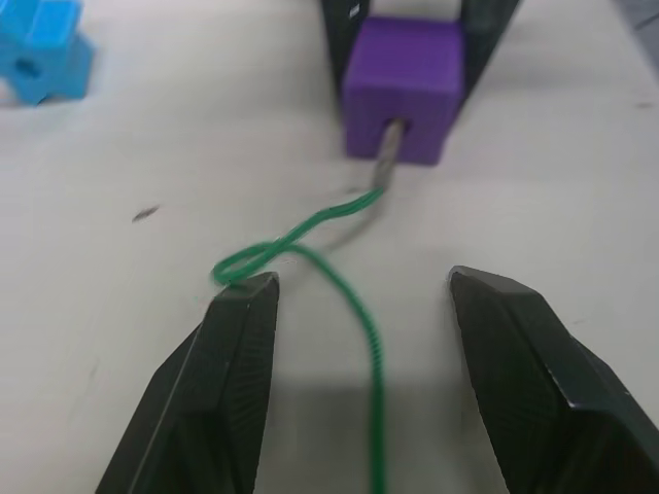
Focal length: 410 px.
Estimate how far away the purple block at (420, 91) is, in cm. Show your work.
Actual size ≈ 3.0 cm
Opposite edges: (343, 85), (462, 95)
Size in pixels = √((462 - 343)² + (95 - 85)²) = 119 px
Distance = focal length · actual size / size in pixels = 410 · 3.0 / 119 = 10.3 cm
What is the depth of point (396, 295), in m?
0.10
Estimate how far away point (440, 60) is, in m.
0.10
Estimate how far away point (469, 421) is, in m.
0.09
